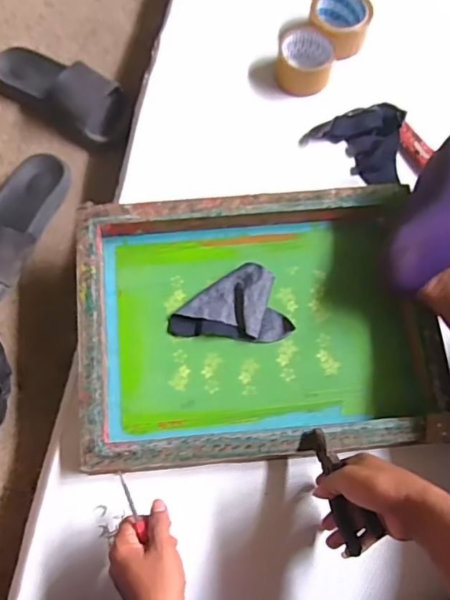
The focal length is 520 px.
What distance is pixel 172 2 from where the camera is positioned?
95.5cm

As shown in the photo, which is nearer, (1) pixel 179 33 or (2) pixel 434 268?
(2) pixel 434 268

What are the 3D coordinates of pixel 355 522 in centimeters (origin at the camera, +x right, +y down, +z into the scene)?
(14.4, 24.5, 54.3)

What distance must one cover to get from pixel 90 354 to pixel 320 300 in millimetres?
316

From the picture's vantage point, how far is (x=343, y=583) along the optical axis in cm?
56.0

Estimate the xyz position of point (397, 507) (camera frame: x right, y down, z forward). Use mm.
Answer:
(161, 194, 466)

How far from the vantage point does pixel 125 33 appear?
1027 millimetres

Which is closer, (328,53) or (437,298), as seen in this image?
(437,298)

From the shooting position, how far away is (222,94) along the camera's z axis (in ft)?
2.847

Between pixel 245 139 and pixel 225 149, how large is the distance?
0.034 meters

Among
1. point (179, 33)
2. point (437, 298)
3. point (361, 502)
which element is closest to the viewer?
point (361, 502)

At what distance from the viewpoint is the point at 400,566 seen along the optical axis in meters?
0.583

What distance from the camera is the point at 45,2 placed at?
1.046 metres

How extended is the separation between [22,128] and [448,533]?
0.873m

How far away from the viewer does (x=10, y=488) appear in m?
0.670

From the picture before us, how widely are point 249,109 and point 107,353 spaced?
438 millimetres

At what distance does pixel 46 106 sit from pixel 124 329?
429 mm

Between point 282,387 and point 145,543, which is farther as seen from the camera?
point 282,387

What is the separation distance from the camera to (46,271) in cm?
80.5

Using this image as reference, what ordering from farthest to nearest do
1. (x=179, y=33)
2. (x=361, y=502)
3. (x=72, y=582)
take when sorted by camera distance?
(x=179, y=33) > (x=72, y=582) > (x=361, y=502)

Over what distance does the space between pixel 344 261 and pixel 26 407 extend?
489 millimetres

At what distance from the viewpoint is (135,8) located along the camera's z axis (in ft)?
3.435

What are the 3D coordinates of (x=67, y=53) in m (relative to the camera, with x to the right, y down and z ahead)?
(-0.278, -0.419, 1.000)
